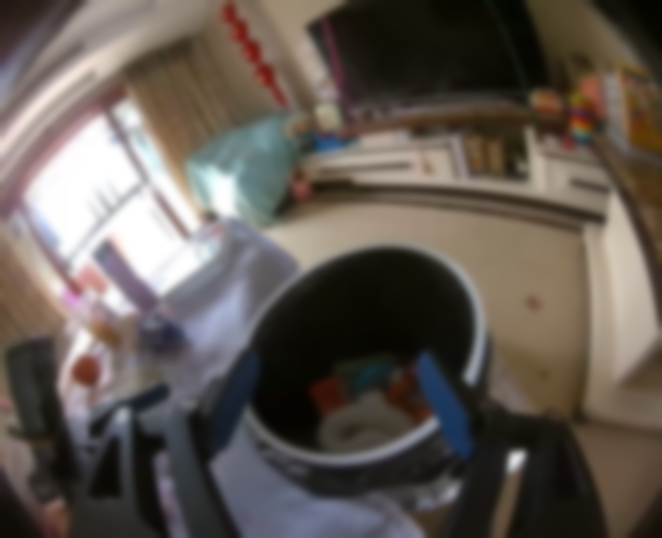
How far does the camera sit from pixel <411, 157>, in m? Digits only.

1.038

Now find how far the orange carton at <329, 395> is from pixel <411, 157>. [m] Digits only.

1.119

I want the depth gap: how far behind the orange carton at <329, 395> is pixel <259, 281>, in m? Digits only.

0.087

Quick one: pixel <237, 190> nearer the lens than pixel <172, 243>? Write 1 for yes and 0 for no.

1

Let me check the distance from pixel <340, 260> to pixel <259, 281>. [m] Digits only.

0.132

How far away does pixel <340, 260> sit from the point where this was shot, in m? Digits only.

0.242

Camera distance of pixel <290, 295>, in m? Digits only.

0.243

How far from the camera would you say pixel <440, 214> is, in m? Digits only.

1.012

